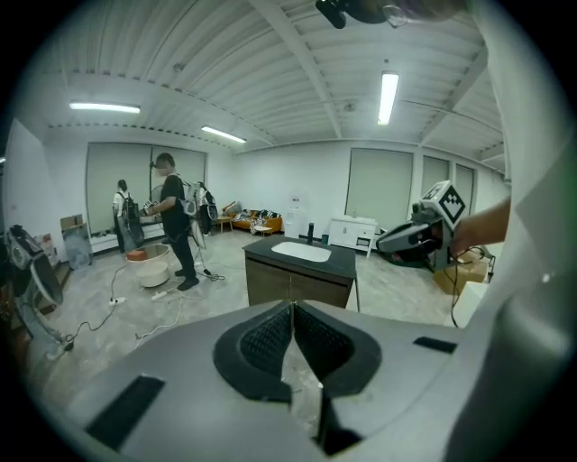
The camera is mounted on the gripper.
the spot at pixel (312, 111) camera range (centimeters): 217
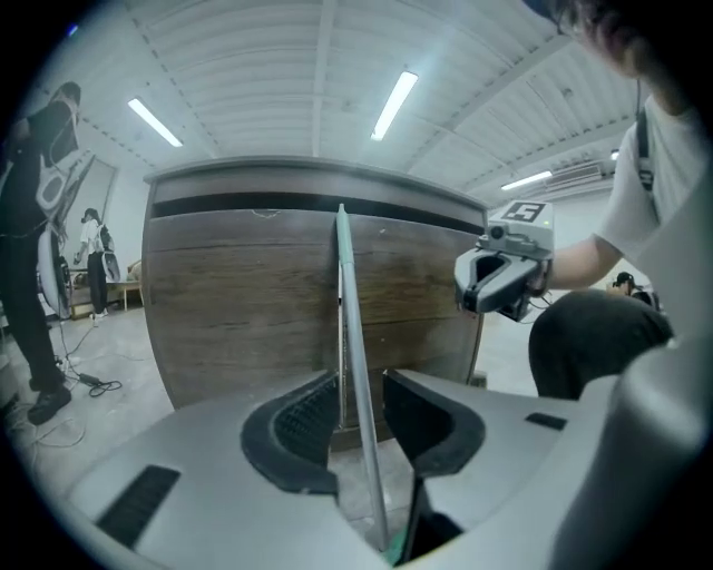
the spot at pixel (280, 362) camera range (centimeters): 28
